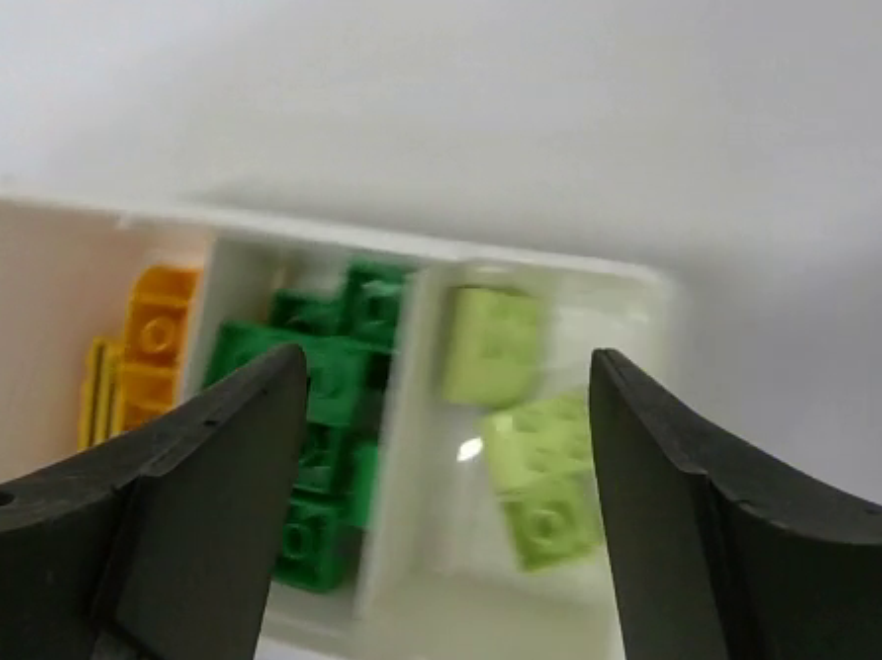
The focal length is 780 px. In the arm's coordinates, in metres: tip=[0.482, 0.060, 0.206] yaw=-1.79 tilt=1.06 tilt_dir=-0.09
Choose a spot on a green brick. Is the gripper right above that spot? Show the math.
Green brick: pixel (499, 327)
Going straight down, the gripper lands at: (565, 385)
Error right in the picture ≈ -0.022 m
Error up in the picture ≈ 0.023 m
Picture right, in the arm's axes = (cos(yaw), sin(yaw)) = (cos(-1.79), sin(-1.79)) = (-0.217, -0.976)
Picture up, in the arm's axes = (-sin(yaw), cos(yaw)) = (0.976, -0.217)
Move = error right · picture right + error up · picture up = -0.022 · (-0.217, -0.976) + 0.023 · (0.976, -0.217) = (0.027, 0.016) m
Goal = tip + move = (0.482, 0.060) + (0.027, 0.016) = (0.509, 0.076) m
Length of the move = √(0.027² + 0.016²) = 0.031 m
Lined up (within 0.02 m)? 0.031 ≥ 0.02, so no
